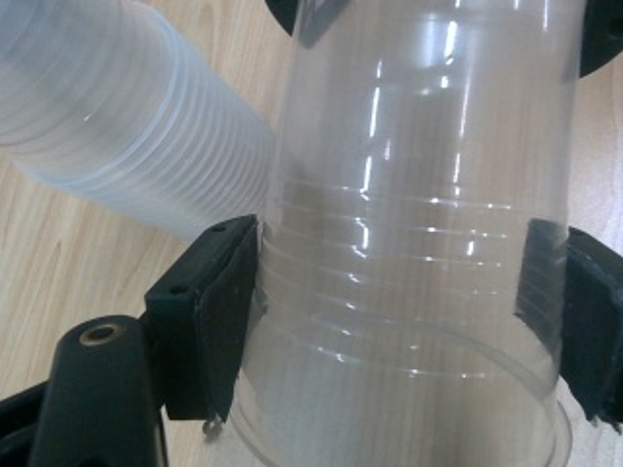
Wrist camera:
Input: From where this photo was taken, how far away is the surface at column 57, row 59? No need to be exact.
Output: ~12 centimetres.
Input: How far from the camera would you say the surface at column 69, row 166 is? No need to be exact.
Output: ~14 centimetres.
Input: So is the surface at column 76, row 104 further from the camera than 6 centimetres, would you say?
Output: Yes.
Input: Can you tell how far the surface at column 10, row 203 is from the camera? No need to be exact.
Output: ~30 centimetres.
